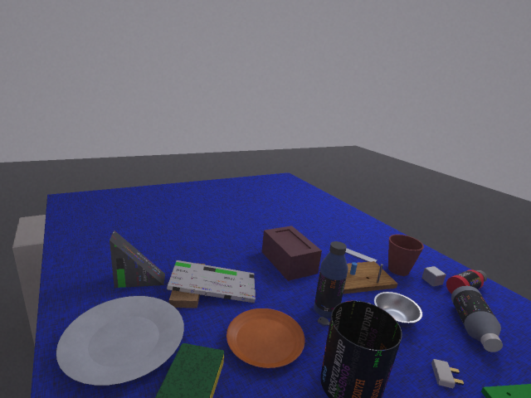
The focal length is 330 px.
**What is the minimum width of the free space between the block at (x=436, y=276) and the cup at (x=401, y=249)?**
~0.9 in.

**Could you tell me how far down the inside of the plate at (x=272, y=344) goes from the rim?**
~0.4 in.

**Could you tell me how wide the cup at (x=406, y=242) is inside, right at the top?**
~2.9 in.

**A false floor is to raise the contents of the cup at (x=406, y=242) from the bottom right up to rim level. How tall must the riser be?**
~3.0 in.

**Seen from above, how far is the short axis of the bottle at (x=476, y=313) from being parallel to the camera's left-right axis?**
~10 deg.

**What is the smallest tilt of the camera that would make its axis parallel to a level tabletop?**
~21 deg.

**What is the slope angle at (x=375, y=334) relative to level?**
~89 deg.

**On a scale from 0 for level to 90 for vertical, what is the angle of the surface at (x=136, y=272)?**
~90 deg.

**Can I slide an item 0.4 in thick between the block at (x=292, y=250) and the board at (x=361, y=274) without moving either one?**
Yes.

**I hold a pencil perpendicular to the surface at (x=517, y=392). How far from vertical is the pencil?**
~0 deg.

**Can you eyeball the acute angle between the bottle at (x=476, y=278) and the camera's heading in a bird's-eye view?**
~58 deg.

